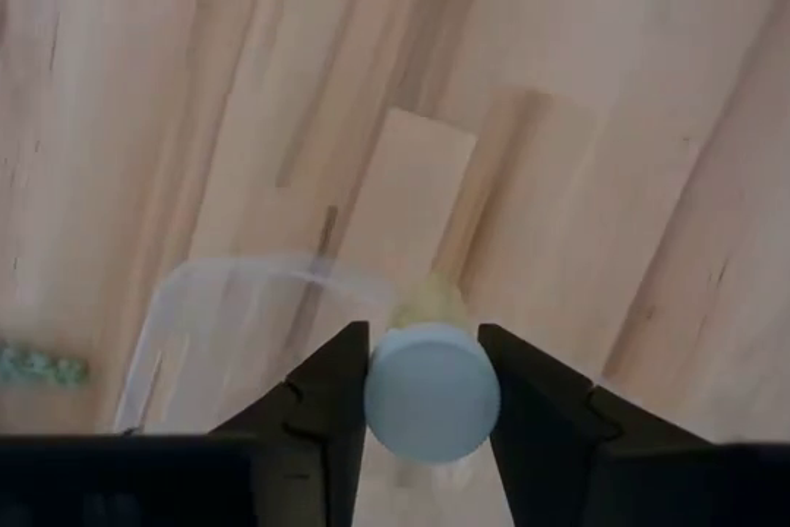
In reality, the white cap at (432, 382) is 25 mm wide.
